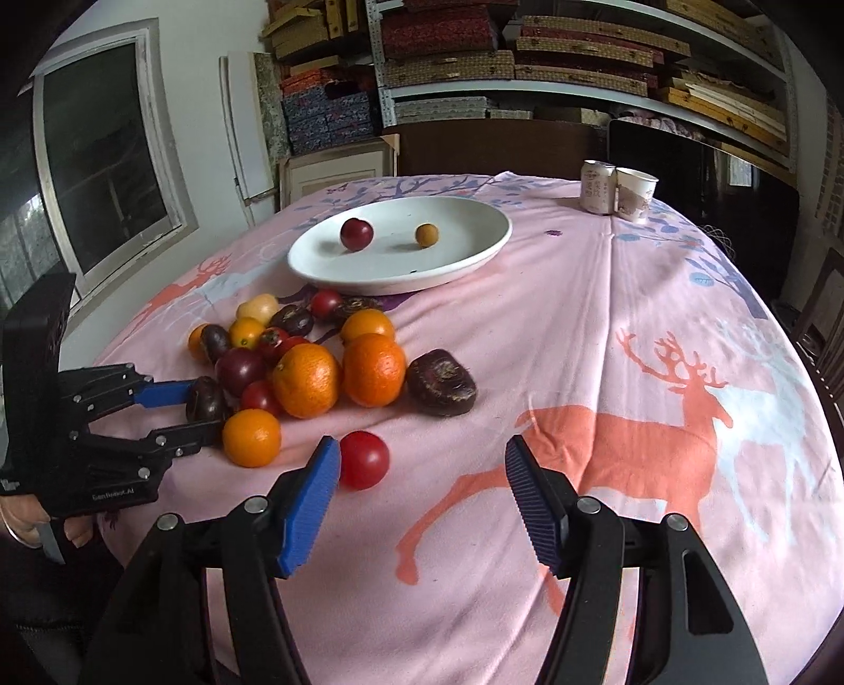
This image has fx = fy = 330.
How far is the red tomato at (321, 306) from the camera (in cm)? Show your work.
Physical span ~ 2.8 cm
Opposite edges: (314, 316), (333, 290)
Span in the image = sqrt((333 - 314)**2 + (316 - 290)**2) = 32 px
Distance = focal length * physical span / span in the image = 330 * 2.8 / 32 = 28.9 cm
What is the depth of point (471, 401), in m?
0.187
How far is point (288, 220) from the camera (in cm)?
56.0
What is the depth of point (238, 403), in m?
0.207
